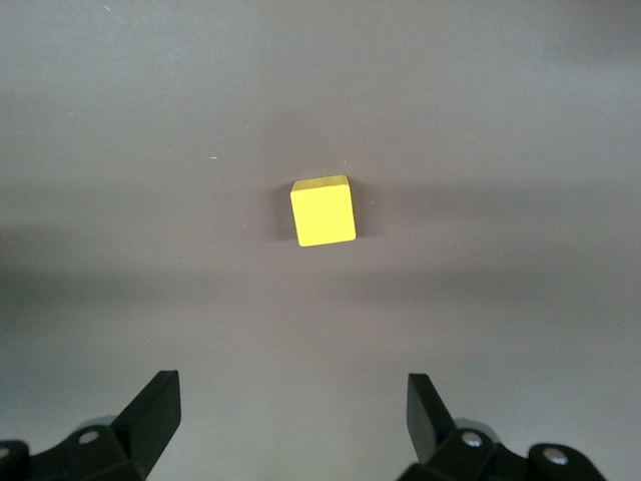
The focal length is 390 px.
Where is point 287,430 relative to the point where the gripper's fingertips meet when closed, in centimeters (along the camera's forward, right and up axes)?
(30.1, -3.1, -16.7)

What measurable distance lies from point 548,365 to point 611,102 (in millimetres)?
277

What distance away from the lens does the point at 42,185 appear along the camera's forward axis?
36.7cm

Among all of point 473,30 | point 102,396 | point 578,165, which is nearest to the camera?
point 473,30

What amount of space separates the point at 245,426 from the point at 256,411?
0.03 m

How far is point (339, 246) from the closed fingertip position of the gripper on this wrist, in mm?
231

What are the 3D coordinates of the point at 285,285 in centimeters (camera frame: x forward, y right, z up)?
(40.0, -3.8, -4.4)

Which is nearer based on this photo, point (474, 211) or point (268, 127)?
point (268, 127)

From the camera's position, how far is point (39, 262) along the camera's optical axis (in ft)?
1.29

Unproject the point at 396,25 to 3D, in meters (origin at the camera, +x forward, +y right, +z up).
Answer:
(0.320, 0.061, 0.180)

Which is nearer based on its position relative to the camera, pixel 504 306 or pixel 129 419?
pixel 129 419

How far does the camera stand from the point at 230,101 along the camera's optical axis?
34.1cm

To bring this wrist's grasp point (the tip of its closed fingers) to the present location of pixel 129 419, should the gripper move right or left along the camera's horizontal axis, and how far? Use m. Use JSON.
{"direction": "left", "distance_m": 0.047}

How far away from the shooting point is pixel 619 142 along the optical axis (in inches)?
13.78

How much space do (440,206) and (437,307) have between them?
109 millimetres

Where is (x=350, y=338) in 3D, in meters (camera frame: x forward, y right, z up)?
(0.421, 0.029, -0.104)

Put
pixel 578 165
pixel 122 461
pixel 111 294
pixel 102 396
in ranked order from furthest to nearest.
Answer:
pixel 102 396
pixel 111 294
pixel 578 165
pixel 122 461

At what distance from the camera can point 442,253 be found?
0.39 m

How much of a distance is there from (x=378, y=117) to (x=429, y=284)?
0.571 feet

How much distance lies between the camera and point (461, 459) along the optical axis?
9.7 cm

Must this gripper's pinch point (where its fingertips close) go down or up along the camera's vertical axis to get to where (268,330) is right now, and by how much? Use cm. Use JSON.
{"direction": "down", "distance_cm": 3.5}

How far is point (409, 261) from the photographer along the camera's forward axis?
0.39m

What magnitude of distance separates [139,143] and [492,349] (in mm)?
417

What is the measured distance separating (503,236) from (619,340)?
188mm

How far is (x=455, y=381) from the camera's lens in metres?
0.44

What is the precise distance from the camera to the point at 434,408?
0.12m
